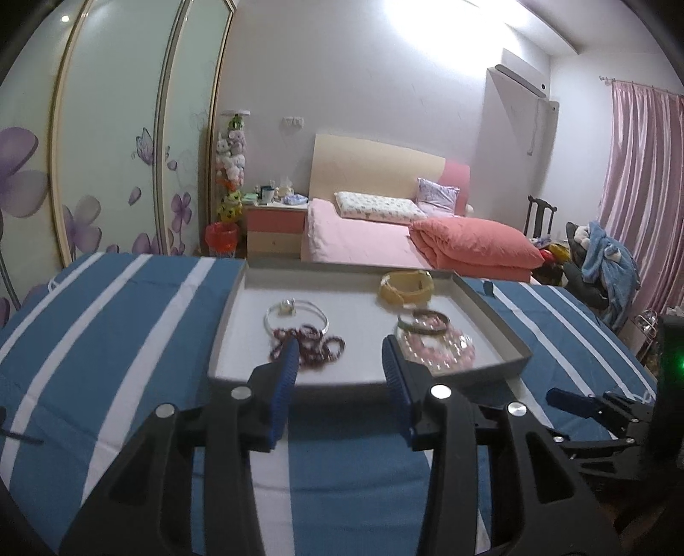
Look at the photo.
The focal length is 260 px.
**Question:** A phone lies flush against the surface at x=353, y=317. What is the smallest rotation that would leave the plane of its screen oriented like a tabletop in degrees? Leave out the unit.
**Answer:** 0

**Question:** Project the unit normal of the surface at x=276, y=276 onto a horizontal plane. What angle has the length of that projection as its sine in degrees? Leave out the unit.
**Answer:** 50

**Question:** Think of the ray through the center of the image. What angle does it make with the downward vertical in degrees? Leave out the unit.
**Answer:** 63

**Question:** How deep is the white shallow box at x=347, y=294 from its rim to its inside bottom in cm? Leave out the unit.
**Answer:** 3.1

